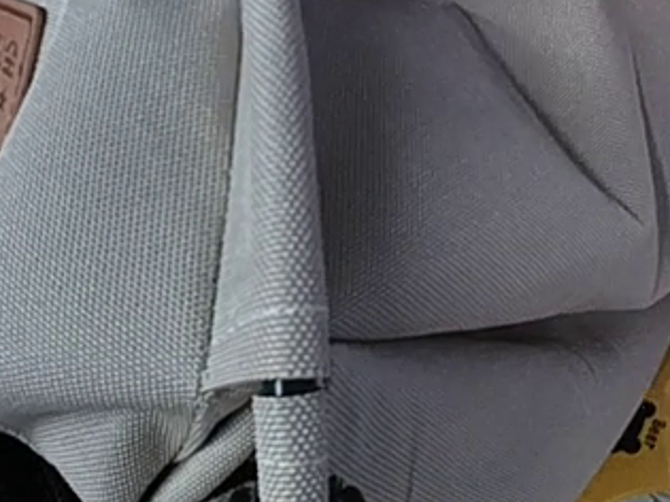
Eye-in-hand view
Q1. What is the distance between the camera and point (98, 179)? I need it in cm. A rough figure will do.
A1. about 10 cm

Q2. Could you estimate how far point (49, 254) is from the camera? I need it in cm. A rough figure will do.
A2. about 10 cm

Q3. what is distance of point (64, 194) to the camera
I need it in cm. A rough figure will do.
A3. about 10 cm

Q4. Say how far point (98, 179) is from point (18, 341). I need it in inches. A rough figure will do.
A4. about 1 in

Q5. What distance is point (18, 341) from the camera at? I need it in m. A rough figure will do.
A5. about 0.10 m

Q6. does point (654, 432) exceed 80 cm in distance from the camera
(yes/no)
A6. no

